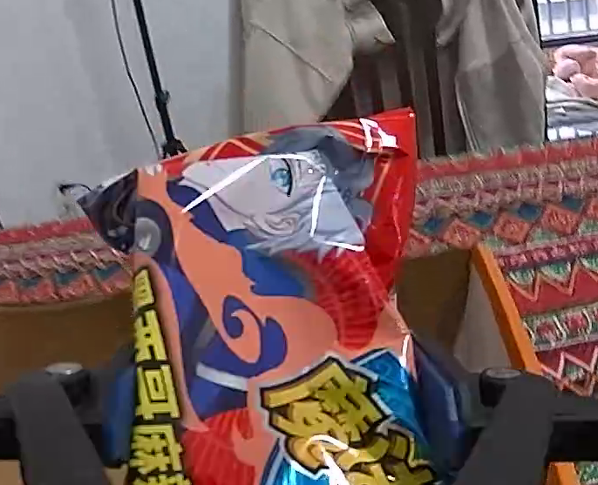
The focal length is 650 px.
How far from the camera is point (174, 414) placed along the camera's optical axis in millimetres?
107

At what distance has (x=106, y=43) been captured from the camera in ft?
5.85

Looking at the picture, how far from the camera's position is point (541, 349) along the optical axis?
1.049 feet

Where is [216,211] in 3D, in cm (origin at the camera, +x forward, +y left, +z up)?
(13.2, 1.7, 0.6)

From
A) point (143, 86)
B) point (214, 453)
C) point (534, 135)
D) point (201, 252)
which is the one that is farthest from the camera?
point (143, 86)

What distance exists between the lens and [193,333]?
117 millimetres

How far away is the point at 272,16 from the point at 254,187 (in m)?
0.97

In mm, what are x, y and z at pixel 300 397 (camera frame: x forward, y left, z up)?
(112, 0, -27)

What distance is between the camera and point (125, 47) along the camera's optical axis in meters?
1.61

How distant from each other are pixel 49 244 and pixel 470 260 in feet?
1.32

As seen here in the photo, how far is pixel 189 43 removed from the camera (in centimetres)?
170.3

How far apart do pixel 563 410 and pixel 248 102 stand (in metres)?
1.04

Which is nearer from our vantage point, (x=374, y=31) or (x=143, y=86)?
(x=374, y=31)

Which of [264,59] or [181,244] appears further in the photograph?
[264,59]

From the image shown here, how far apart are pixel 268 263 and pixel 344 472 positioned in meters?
0.04

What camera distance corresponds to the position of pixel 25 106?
1.42 m

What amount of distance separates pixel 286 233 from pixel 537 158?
45.9 centimetres

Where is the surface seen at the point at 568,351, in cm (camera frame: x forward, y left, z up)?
(31.2, -13.9, -5.8)

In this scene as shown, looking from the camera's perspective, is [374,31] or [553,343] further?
[374,31]

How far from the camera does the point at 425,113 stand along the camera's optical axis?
108.7 centimetres

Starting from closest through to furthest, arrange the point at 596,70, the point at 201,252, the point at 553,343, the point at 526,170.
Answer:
the point at 201,252
the point at 553,343
the point at 526,170
the point at 596,70

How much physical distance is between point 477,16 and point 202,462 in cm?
100.1

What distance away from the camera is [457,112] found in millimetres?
1077
